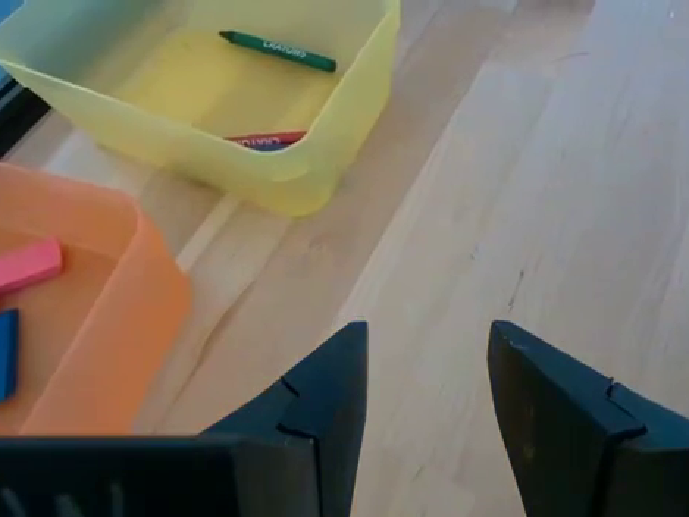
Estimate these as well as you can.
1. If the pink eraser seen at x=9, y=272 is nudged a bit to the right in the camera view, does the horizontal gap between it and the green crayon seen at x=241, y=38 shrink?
yes
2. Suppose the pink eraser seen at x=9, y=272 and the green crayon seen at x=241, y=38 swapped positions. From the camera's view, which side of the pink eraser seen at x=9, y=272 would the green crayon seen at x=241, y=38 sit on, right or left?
left
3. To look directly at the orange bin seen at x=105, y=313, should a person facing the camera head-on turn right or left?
right
